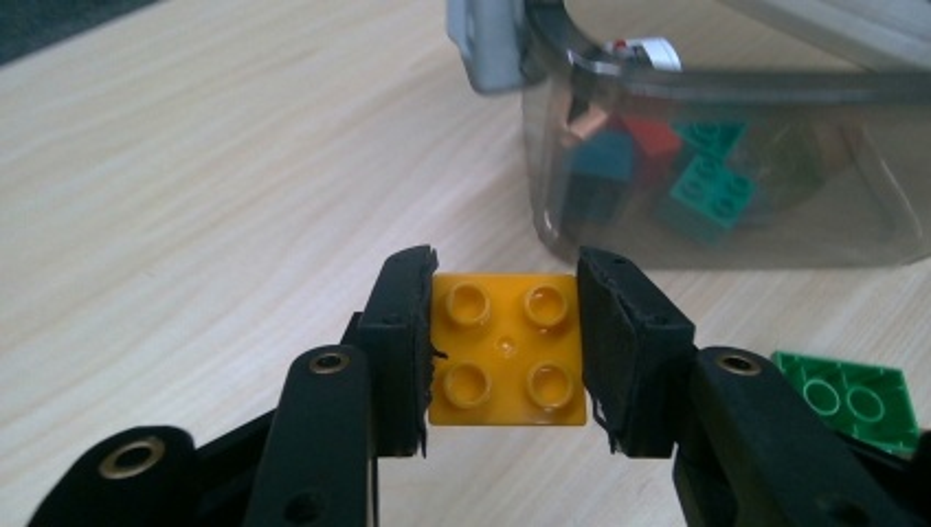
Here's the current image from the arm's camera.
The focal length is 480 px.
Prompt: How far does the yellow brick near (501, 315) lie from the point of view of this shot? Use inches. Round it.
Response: 4in

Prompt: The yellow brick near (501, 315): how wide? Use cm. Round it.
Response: 3cm

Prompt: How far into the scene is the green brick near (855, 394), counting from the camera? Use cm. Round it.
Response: 18cm

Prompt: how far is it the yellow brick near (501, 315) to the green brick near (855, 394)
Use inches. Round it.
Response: 7in

